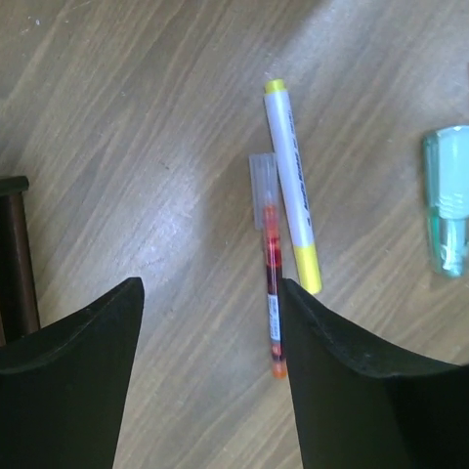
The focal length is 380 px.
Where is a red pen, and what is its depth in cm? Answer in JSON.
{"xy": [264, 173], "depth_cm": 21.5}
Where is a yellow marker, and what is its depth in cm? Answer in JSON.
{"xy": [277, 97], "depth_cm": 20.6}
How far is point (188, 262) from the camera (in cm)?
23.9
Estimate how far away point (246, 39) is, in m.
0.205
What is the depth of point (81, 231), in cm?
23.8
